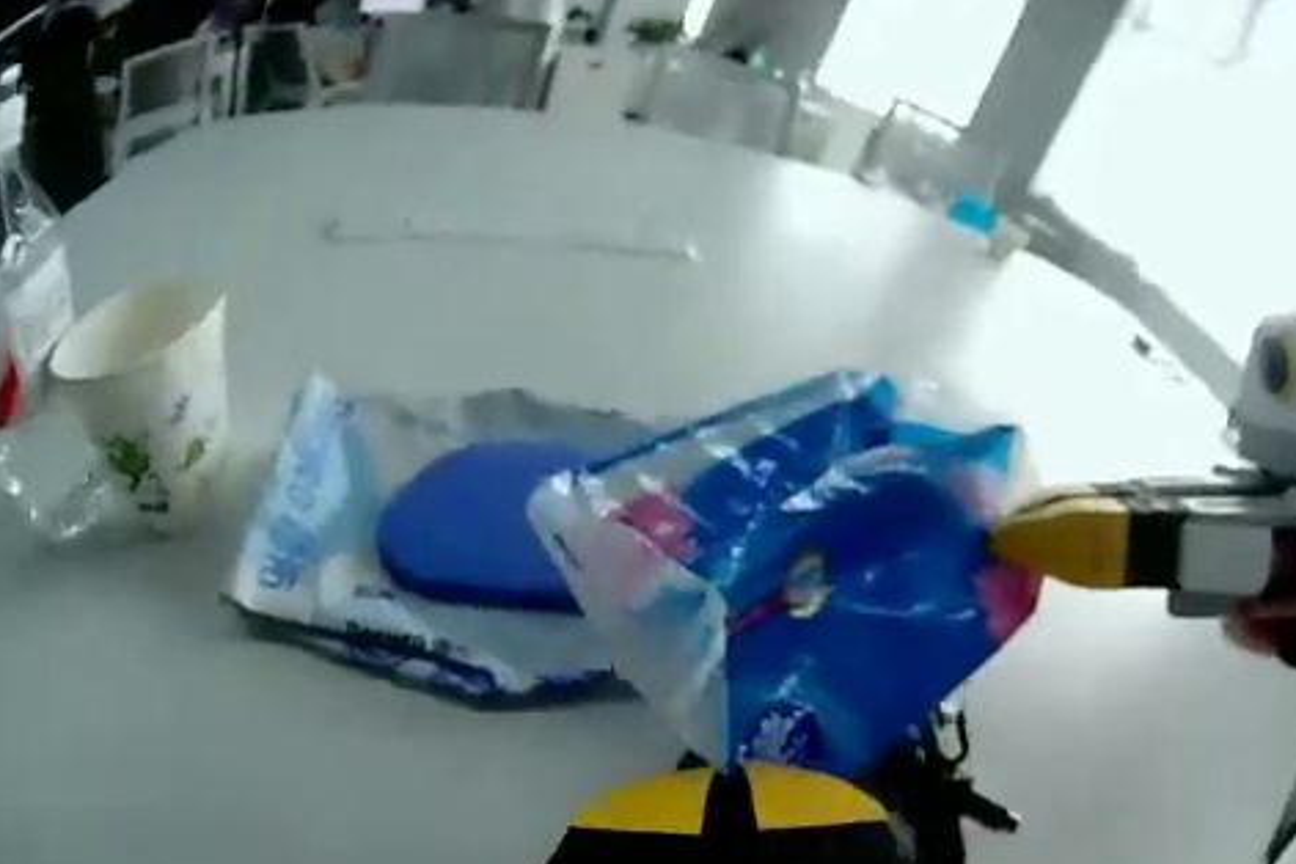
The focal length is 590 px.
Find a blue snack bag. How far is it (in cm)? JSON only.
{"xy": [780, 565], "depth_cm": 13.5}
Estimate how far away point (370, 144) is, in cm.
49.4
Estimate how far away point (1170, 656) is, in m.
0.288
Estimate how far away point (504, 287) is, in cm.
33.0
